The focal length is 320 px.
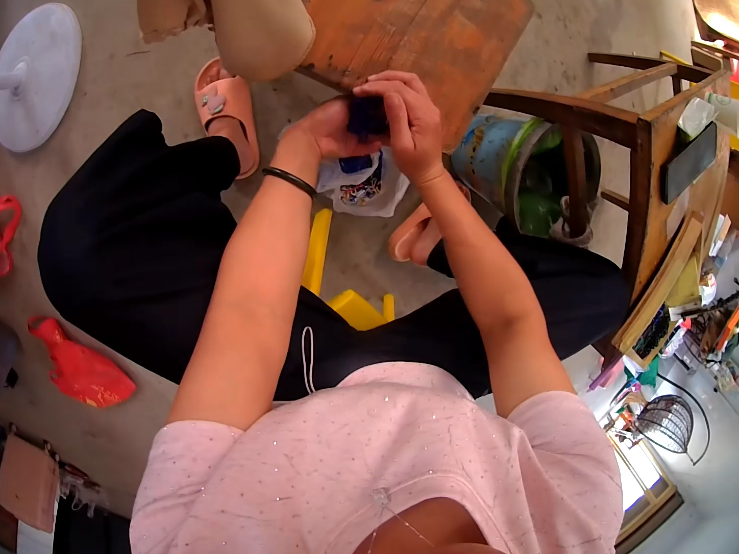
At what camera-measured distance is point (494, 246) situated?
1.128 ft

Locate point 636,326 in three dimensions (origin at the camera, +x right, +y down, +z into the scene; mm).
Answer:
(473, 94, 402)

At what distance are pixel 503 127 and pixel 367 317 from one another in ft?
1.478

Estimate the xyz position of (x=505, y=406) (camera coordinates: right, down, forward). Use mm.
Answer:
(139, 134, 281)

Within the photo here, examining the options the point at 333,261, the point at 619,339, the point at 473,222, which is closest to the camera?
the point at 473,222

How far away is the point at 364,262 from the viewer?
31.97 inches

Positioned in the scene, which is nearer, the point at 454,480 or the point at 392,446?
the point at 454,480

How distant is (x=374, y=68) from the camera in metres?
0.312

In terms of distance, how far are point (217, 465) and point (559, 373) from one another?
324mm

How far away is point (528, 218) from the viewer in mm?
585

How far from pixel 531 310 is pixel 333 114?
0.331 m

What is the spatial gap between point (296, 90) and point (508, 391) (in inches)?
25.37

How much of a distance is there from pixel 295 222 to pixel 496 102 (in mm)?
460

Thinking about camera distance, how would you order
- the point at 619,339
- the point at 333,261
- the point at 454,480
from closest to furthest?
1. the point at 454,480
2. the point at 619,339
3. the point at 333,261

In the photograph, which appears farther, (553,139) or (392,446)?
(553,139)

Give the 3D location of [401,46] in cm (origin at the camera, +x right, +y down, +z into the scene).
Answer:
(3.9, -27.8, 30.4)

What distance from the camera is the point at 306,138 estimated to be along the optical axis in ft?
1.128

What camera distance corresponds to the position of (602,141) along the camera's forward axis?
0.824 m

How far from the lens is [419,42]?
1.001 feet

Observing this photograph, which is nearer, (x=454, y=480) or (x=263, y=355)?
(x=454, y=480)

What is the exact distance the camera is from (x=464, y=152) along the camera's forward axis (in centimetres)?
63.7

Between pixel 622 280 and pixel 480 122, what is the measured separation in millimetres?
450

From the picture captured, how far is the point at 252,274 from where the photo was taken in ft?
0.894
